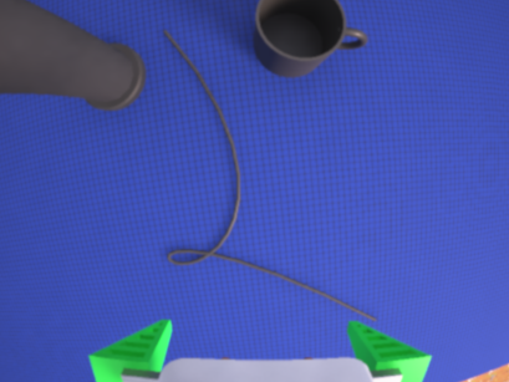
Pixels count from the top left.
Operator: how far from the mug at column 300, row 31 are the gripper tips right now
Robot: approximately 14 in
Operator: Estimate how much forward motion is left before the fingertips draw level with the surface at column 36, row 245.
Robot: approximately 10 in
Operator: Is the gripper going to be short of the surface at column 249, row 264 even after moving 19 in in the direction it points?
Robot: no
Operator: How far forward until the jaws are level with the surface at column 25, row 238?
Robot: approximately 10 in
